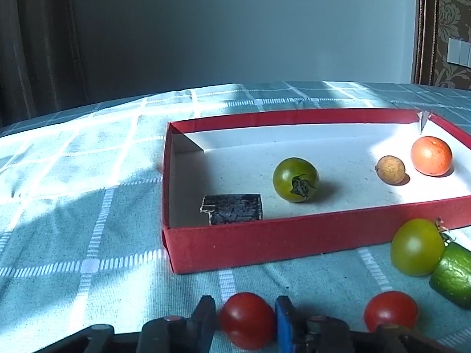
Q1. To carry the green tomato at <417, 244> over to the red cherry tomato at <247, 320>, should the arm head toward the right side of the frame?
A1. no

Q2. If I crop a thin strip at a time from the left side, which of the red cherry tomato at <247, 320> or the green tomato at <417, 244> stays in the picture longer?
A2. the green tomato

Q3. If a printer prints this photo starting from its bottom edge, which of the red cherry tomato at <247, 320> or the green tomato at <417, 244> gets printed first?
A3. the red cherry tomato

